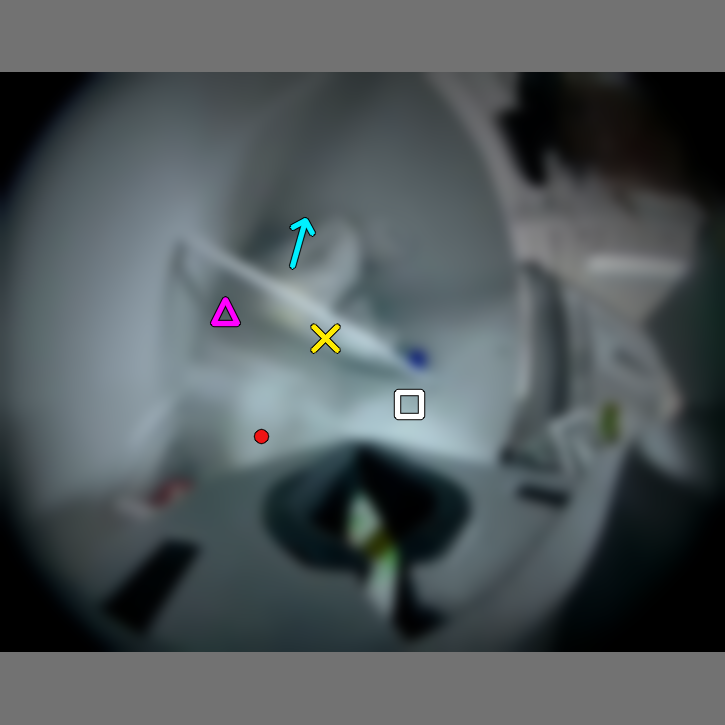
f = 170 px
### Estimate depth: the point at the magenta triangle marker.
roughly 11.5 in

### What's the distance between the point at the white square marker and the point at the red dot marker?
roughly 14.2 in

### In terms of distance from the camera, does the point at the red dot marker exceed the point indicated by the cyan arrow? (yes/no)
yes

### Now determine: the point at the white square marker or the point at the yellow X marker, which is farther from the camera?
the point at the white square marker

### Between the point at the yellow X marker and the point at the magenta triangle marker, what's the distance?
roughly 9.1 in

